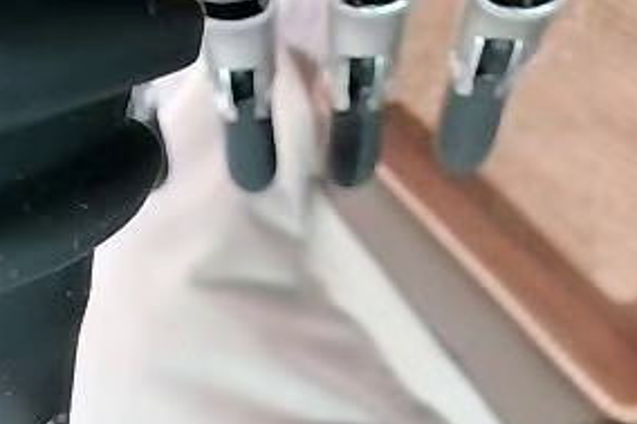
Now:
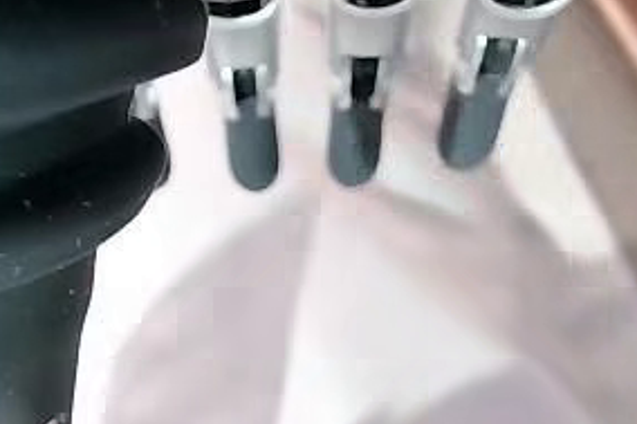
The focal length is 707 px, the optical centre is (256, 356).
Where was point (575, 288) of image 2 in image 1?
out of view
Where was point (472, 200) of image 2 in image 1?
[370, 403]
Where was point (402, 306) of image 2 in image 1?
out of view
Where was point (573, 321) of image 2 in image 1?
out of view
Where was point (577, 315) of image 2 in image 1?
out of view
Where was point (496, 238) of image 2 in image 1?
out of view
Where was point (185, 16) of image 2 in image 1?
on the gripper
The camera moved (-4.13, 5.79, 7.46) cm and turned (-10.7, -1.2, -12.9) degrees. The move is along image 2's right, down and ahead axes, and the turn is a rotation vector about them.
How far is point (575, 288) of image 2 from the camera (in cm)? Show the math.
In image 1: out of view, so can't triangulate
Depth ≈ 45.0 cm
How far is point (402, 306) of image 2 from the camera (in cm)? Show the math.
In image 1: out of view, so can't triangulate
Depth ≈ 39.5 cm
